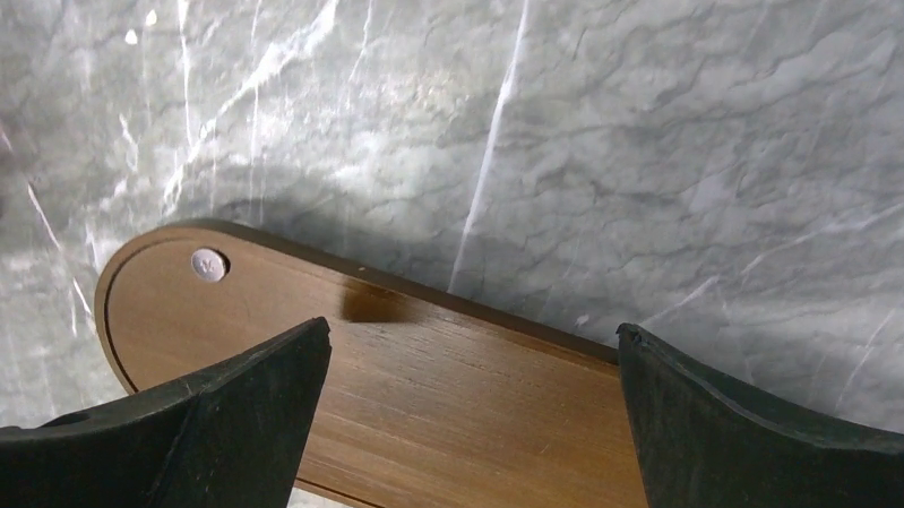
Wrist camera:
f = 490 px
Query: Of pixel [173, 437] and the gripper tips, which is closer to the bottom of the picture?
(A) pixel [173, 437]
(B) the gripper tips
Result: (A)
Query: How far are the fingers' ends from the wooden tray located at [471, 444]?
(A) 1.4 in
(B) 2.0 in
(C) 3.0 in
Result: (B)
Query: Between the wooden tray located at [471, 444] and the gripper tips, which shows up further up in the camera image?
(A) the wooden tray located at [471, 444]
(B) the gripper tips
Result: (B)
